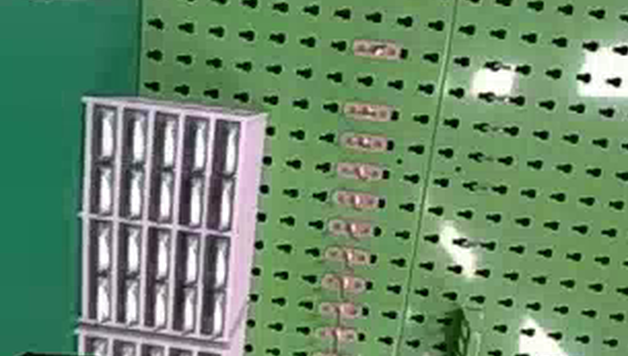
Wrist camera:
Q1. What distance is there between the spot at pixel (x=419, y=138) and the spot at pixel (x=184, y=266), in cm? Return JSON.
A1. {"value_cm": 41.3}

Q2. Taking depth into account, what's the distance between the spot at pixel (x=118, y=153) and the spot at pixel (x=252, y=161), in cm? Return JSON.
A2. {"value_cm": 18.4}

Q3. Is distance camera to the spot at pixel (x=184, y=266) smaller than 40 centimetres? Return JSON.
A3. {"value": false}

Q4. What depth does the camera see the spot at pixel (x=532, y=328) at, in cm? Return JSON.
A4. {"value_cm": 77.2}

Q5. Looking at this photo, would you say the spot at pixel (x=118, y=153) is nearer to the camera than the spot at pixel (x=307, y=40)? Return JSON.
A5. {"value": true}

